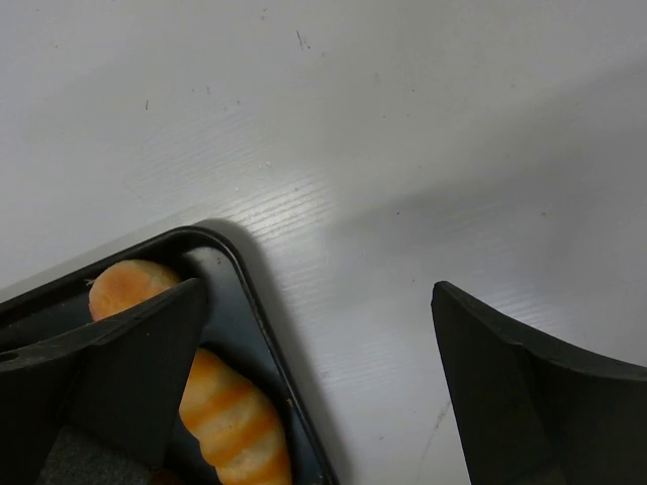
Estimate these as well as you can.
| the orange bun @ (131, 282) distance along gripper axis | 6.1 centimeters |
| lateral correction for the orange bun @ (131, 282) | left |
